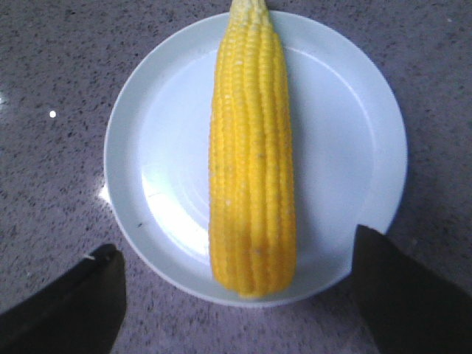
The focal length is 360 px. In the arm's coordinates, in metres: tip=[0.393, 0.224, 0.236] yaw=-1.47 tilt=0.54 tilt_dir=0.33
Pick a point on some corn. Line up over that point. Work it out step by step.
Corn: at (253, 232)
Where the gripper would land: (261, 252)
Offset right in the image ≈ -0.004 m
Offset up in the image ≈ 0.010 m
Image right, in the arm's axes = (cos(yaw), sin(yaw)) = (cos(-1.47), sin(-1.47)) = (0.101, -0.995)
Image up, in the arm's axes = (-sin(yaw), cos(yaw)) = (0.995, 0.101)
Move = offset right * image right + offset up * image up = -0.004 * (0.101, -0.995) + 0.010 * (0.995, 0.101) = (0.010, 0.005) m
Goal = tip + move = (0.393, 0.224) + (0.010, 0.005) = (0.403, 0.229) m
Distance to move = sqrt(0.010^2 + 0.005^2) = 0.011 m
Already lined up (within 0.02 m)? 0.011 < 0.02, so yes
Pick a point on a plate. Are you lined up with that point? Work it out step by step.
Plate: at (349, 145)
Where the gripper would land: (261, 252)
Offset right in the image ≈ 0.056 m
Offset up in the image ≈ 0.064 m
Image right, in the arm's axes = (cos(yaw), sin(yaw)) = (cos(-1.47), sin(-1.47)) = (0.101, -0.995)
Image up, in the arm's axes = (-sin(yaw), cos(yaw)) = (0.995, 0.101)
Move = offset right * image right + offset up * image up = 0.056 * (0.101, -0.995) + 0.064 * (0.995, 0.101) = (0.069, -0.049) m
Goal = tip + move = (0.393, 0.224) + (0.069, -0.049) = (0.462, 0.175) m
Distance to move = sqrt(0.069^2 + (-0.049)^2) = 0.085 m
Lined up (within 0.02 m)? 0.085 >= 0.02, so no
